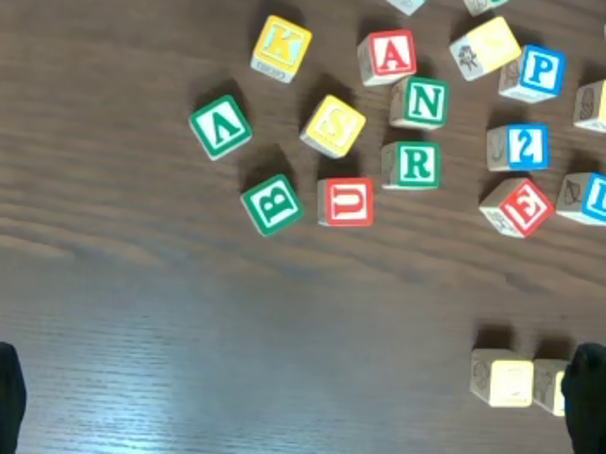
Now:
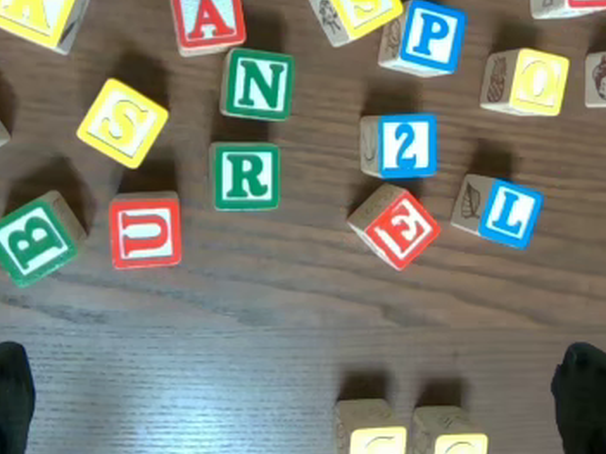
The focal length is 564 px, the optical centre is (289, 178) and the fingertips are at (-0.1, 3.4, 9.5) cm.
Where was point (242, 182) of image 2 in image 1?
[414, 168]
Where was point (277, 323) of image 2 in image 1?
[428, 283]
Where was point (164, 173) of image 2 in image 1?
[351, 166]
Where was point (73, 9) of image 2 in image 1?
[306, 49]
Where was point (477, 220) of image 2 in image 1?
[579, 203]
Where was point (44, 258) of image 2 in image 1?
[281, 216]
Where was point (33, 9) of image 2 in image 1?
[282, 49]
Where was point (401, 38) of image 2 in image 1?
[519, 72]
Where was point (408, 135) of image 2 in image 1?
[527, 139]
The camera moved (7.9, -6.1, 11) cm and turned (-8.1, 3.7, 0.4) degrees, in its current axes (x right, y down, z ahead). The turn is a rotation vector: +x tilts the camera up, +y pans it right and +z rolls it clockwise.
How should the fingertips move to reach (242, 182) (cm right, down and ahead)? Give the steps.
Match in image 1: (414, 168)
Lens distortion: small
Corrected for the turn = (414, 168) rotated by (8.1, -3.7, -0.4) degrees = (377, 87)
Parallax in x = 377 - 242 = 135 px
Pixels from centre = 377 - 289 = 88 px
Depth = (focal length × move right - pixels from centre × move ahead) / parallax = (564 × 7.9 - 88 × 11) / 135 = (4455.6 - 968) / 135 = 3487.6 / 135 = 25.8 cm
Right of the camera = (x - centre x) × depth / focal length = (242 - 289) × 25.8 / 564 = -2.2 cm
Down from the camera = (y - centre y) × depth / focal length = (182 - 178) × 25.8 / 564 = 0.2 cm
Offset = (right, down, depth) - fingertips = (-2.2, 0.2, 25.8) - (-0.1, 3.4, 9.5) = (-2.1, -3.2, 16.3) cm
Between the fingers? no
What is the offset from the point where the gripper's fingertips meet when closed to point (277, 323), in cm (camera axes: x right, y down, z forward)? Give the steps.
Match in image 1: (428, 283)
Lens distortion: small
Corrected for the turn = (428, 283) rotated by (8.1, -3.7, -0.4) degrees = (388, 200)
Parallax in y = 200 - 323 = -123 px
Pixels from centre = 200 - 178 = 22 px
Depth = (focal length × move down - pixels from centre × move ahead) / parallax = (564 × (-6.1) - 22 × 11) / (-123) = (-3440.4 - 242) / (-123) = -3682.4 / (-123) = 29.9 cm
Right of the camera = (x - centre x) × depth / focal length = (277 - 289) × 29.9 / 564 = -0.6 cm
Down from the camera = (y - centre y) × depth / focal length = (323 - 178) × 29.9 / 564 = 7.7 cm
Offset = (right, down, depth) - fingertips = (-0.6, 7.7, 29.9) - (-0.1, 3.4, 9.5) = (-0.5, 4.3, 20.4) cm
Between the fingers? no
